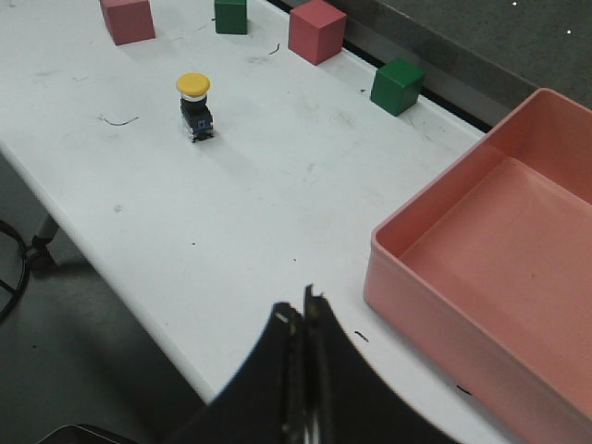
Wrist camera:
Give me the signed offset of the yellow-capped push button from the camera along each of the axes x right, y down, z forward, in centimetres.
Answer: -11.5, -14.4, 51.7
